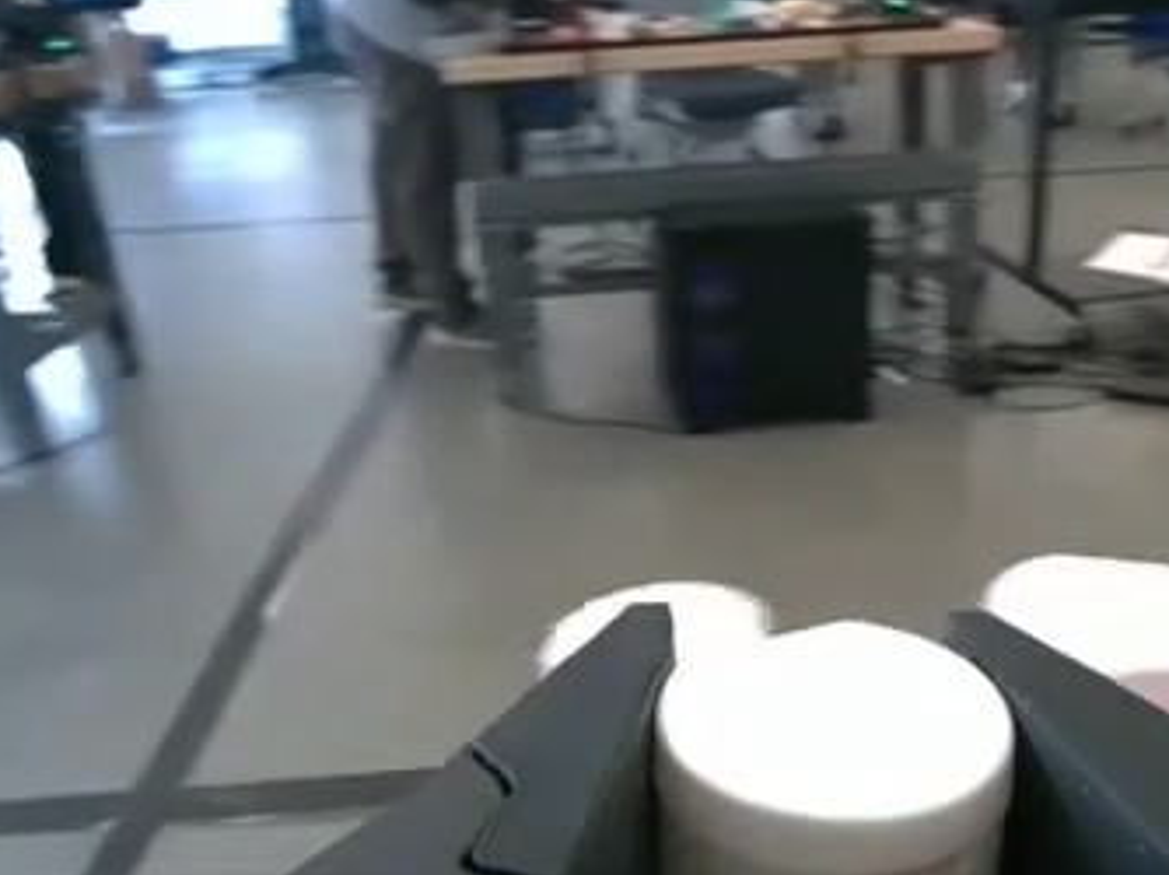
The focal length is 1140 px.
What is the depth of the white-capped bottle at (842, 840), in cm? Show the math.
Actual size ≈ 2.5 cm
Opposite edges: (663, 840), (999, 840)
Apparent size = 999 − 663 = 336 px
Distance = focal length × actual size / apparent size = 1140 × 2.5 / 336 = 8.5 cm
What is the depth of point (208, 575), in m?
2.147
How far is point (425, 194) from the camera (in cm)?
301.4
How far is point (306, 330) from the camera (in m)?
3.359
